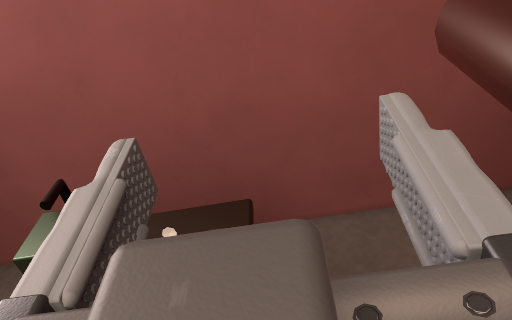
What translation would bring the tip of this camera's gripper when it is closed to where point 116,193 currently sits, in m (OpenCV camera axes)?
(-0.047, 0.017, -0.031)

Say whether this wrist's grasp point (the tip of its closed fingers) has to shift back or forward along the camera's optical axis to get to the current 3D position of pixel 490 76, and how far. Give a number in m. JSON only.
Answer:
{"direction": "forward", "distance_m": 0.024}

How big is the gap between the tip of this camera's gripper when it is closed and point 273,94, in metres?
1.642

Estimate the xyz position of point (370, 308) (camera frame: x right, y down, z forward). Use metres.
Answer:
(0.019, 0.025, 0.066)

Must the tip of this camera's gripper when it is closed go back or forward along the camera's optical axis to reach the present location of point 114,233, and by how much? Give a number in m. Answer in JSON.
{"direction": "back", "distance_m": 0.033}

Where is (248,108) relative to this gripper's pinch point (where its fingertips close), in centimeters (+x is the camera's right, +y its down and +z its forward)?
(-3.6, -23.3, 165.2)

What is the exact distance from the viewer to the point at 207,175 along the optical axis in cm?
202.1

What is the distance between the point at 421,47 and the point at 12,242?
2404 millimetres

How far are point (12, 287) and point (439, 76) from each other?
8.160 feet

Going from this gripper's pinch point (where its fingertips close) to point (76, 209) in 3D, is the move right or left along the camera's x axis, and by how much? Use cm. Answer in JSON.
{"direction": "left", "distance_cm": 5.7}

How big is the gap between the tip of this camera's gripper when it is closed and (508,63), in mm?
113

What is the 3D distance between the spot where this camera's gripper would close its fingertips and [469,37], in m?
0.127

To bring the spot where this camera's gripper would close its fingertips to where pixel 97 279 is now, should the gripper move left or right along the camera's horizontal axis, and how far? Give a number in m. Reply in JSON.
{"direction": "left", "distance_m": 0.047}

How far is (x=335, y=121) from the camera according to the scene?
185.4 centimetres

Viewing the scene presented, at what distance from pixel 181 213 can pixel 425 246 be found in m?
1.485

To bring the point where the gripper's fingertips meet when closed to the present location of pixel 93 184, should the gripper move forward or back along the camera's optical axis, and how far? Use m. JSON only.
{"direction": "back", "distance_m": 0.027}

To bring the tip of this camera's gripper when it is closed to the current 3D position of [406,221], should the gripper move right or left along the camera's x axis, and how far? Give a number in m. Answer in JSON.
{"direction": "right", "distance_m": 0.046}

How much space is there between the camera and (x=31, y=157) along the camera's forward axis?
76.60 inches

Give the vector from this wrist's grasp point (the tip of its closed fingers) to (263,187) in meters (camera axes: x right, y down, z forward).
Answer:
(0.038, 0.151, 1.911)

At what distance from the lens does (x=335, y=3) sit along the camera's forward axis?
61.30 inches
